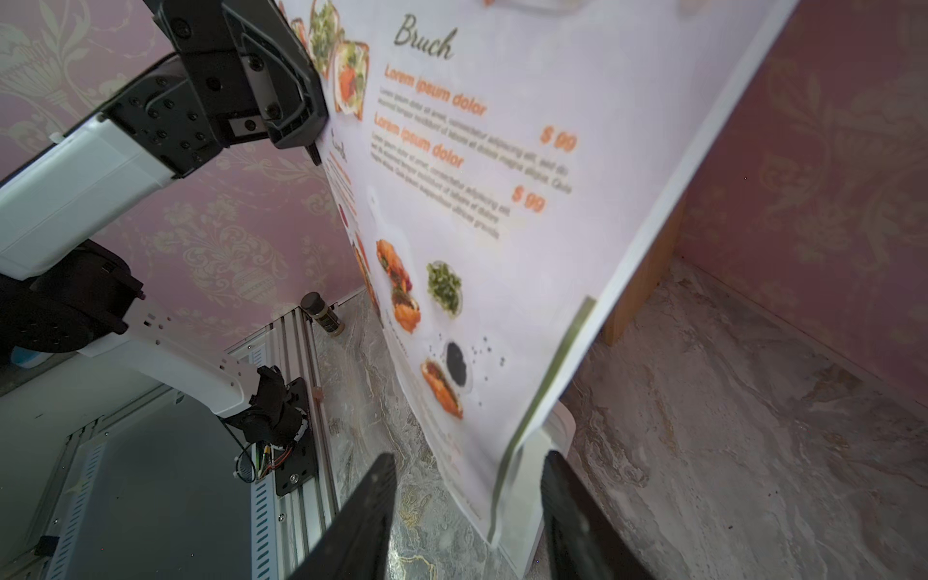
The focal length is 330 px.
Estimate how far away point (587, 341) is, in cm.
6.2
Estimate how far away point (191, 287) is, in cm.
69.7
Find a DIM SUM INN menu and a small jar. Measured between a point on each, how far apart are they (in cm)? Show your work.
DIM SUM INN menu: at (523, 125), depth ≈ 6.5 cm
Small jar: at (314, 305), depth ≈ 67.7 cm
Offset in the image plane ≈ 33.2 cm
Depth offset = 67.7 − 6.5 = 61.2 cm
Distance = √(offset in the image plane² + depth offset²) = √(33.2² + 61.2²) = 69.6 cm
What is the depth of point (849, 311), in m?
0.426
